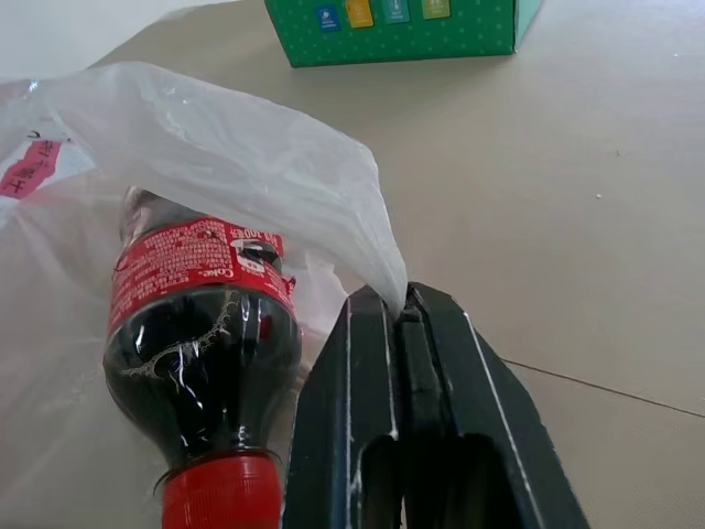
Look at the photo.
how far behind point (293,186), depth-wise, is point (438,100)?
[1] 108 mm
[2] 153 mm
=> [2] 153 mm
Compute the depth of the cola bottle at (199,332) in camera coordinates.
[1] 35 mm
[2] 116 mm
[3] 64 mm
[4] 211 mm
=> [2] 116 mm
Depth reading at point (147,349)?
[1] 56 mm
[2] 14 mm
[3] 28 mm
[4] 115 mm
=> [4] 115 mm
